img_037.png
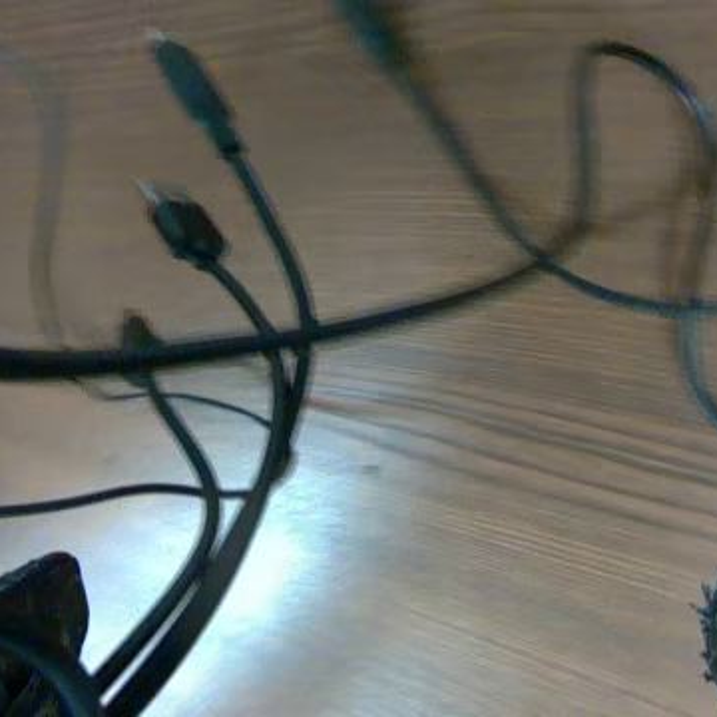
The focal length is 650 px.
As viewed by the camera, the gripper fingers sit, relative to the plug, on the right.
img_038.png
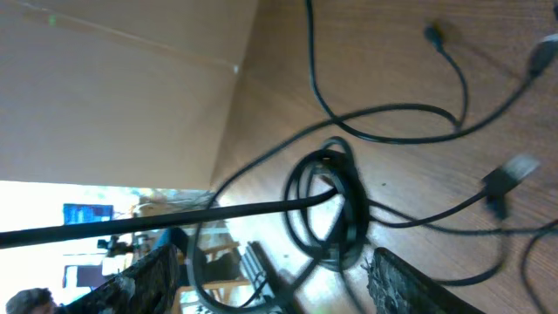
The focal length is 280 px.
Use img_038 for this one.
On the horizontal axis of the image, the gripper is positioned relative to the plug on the left.
